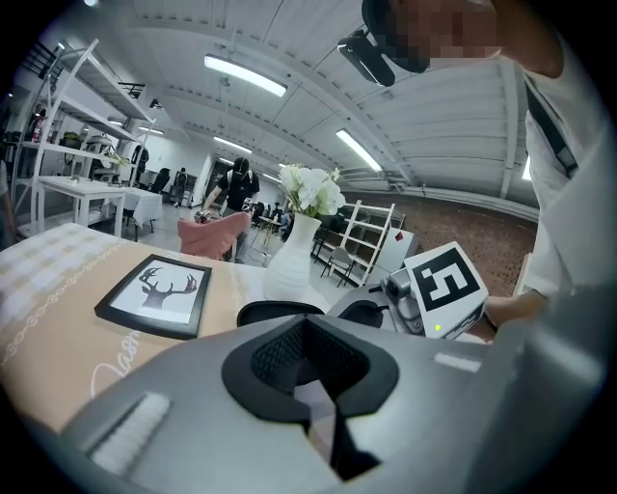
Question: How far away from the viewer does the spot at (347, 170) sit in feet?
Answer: 13.3 feet

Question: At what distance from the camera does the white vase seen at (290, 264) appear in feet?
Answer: 1.0 feet

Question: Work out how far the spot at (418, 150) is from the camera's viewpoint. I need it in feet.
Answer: 6.6 feet

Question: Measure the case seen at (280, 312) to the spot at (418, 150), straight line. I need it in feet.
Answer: 11.0 feet

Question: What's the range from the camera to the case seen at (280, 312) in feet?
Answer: 0.8 feet

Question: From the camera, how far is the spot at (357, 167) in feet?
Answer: 12.4 feet

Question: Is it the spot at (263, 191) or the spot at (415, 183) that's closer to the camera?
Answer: The spot at (415, 183)

